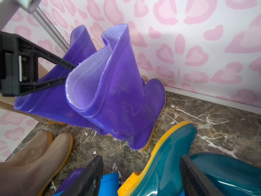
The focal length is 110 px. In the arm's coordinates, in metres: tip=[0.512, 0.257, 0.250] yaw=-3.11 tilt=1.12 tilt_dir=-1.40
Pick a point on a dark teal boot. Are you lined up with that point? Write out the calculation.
Dark teal boot: at (163, 161)
Spot straight below the gripper: (163, 175)
Error right in the picture ≈ 0.003 m
Error up in the picture ≈ 0.023 m
Picture right, in the arm's axes = (cos(yaw), sin(yaw)) = (cos(-3.11), sin(-3.11)) = (-1.000, -0.032)
Picture up, in the arm's axes = (-sin(yaw), cos(yaw)) = (0.032, -1.000)
Move = error right × picture right + error up × picture up = 0.003 × (-1.000, -0.032) + 0.023 × (0.032, -1.000) = (-0.002, -0.023) m
Goal = tip + move = (0.512, 0.257) + (-0.002, -0.023) = (0.510, 0.234) m
Length of the move = √((-0.002)² + (-0.023)²) = 0.023 m
Lined up (within 0.02 m)? 0.023 ≥ 0.02, so no
